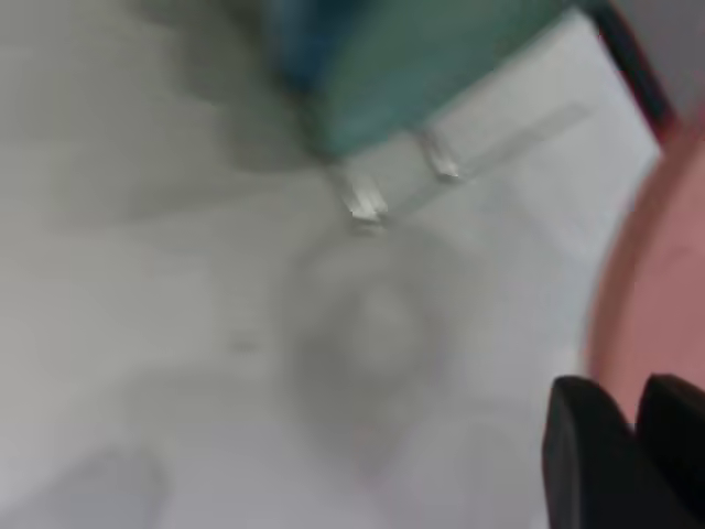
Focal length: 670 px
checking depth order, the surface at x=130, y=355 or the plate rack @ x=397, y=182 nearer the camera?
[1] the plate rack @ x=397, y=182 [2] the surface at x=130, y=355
[2] the surface at x=130, y=355
